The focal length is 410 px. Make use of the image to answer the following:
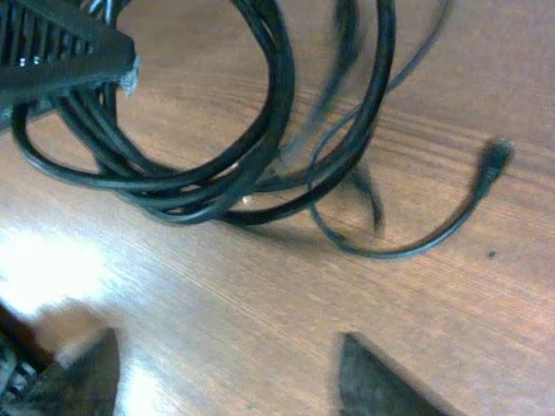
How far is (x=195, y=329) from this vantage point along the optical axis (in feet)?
1.185

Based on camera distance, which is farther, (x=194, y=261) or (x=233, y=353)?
(x=194, y=261)

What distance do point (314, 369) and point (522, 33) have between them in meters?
0.307

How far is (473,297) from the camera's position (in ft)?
0.969

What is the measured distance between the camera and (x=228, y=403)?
332 mm

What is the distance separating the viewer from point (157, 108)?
463mm

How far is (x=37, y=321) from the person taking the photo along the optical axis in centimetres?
43.4

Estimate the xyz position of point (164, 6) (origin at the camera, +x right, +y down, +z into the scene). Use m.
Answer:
(-0.146, -0.262, 0.515)

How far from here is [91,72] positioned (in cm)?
15.0

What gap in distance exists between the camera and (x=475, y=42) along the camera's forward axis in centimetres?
35.0

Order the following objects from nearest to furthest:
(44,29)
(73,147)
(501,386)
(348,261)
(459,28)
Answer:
1. (44,29)
2. (501,386)
3. (348,261)
4. (459,28)
5. (73,147)

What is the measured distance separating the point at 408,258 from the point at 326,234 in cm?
6.5

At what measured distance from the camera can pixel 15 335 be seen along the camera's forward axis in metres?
0.439

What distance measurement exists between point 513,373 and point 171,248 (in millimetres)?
287

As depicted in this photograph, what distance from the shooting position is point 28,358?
41.8cm

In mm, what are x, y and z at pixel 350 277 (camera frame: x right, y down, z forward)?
(56, 54, 328)

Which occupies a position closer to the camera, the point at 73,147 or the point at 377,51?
the point at 377,51

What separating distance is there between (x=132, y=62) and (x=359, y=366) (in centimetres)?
13.9

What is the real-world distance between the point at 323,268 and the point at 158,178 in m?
0.207

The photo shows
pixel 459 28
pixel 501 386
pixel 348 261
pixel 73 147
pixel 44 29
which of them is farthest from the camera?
pixel 73 147

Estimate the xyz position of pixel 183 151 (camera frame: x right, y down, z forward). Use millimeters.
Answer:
(-100, -61, 429)

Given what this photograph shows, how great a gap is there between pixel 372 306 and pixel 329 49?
0.794 feet

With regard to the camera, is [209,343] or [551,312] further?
[209,343]
